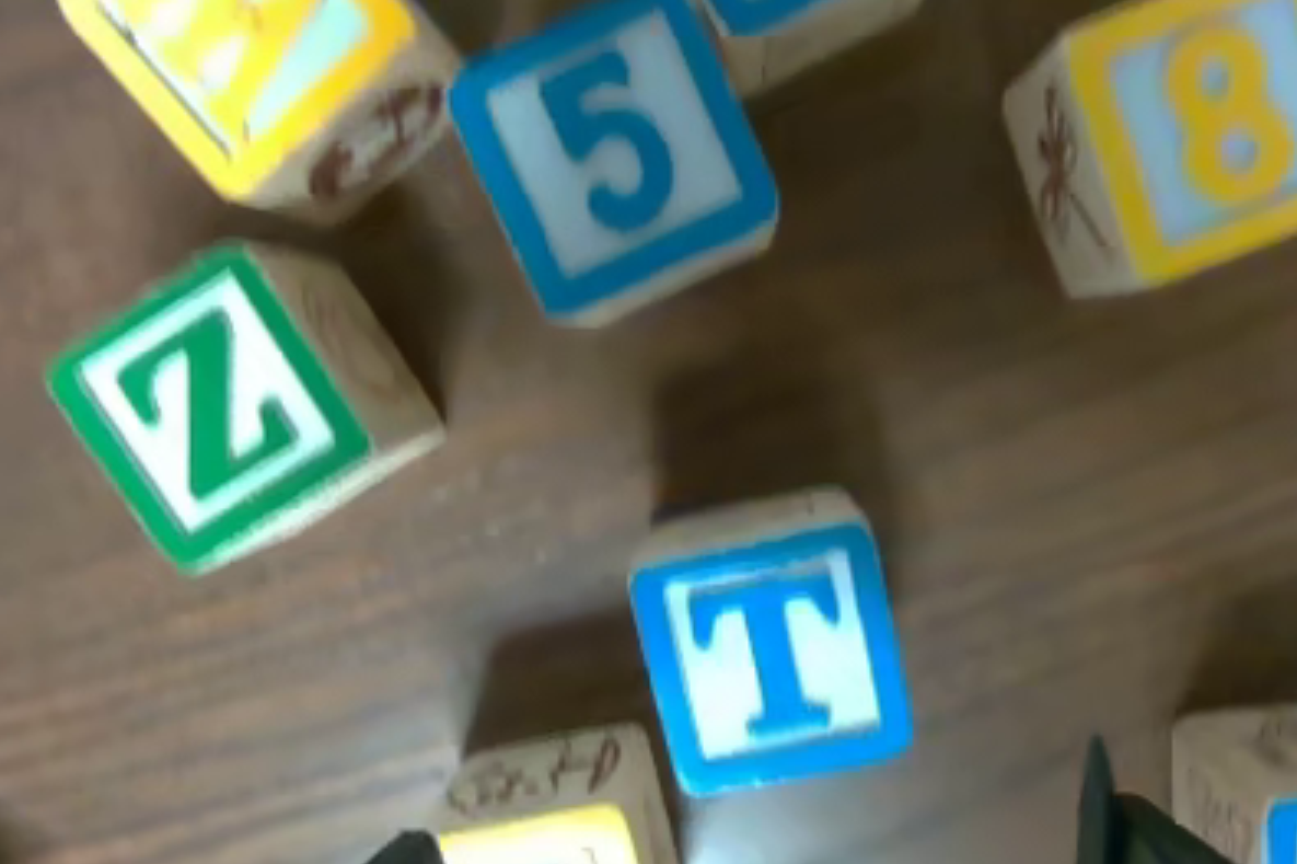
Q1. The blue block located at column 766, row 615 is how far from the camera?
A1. around 12.8 cm

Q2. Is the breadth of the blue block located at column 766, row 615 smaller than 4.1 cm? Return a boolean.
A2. true

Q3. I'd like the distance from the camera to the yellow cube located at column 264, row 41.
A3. around 11.7 cm

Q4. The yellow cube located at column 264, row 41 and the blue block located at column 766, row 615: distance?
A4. around 8.6 cm

